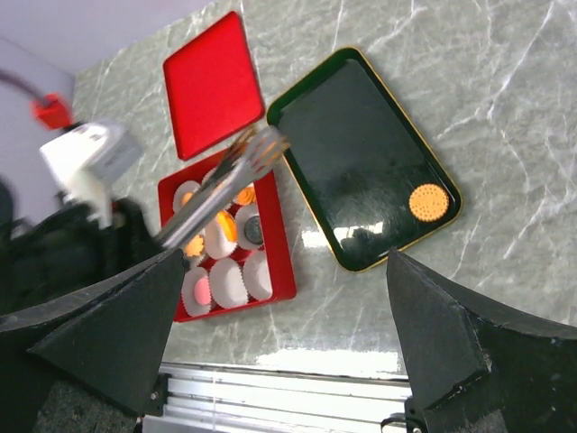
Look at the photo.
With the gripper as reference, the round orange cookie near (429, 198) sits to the right.
